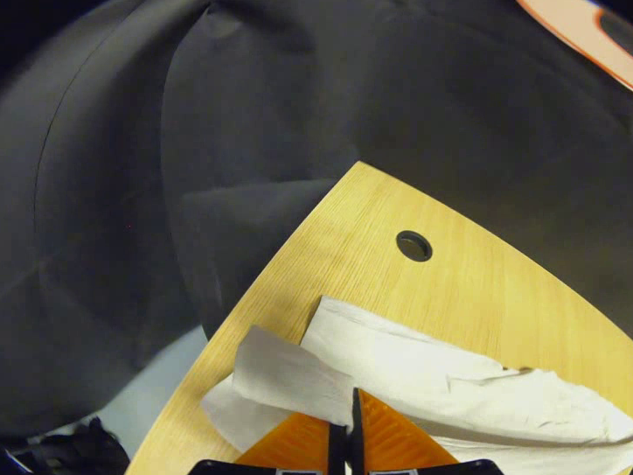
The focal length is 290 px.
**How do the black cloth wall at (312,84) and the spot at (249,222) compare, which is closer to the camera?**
The black cloth wall at (312,84)

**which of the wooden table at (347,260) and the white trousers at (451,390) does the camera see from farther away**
The wooden table

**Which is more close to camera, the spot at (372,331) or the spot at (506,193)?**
The spot at (372,331)

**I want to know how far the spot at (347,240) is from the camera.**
13.5 inches

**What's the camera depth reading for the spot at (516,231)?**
14.9 inches

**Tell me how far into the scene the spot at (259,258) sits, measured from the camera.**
20.8 inches

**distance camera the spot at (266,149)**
15.3 inches

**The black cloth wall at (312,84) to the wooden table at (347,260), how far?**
10.5 inches

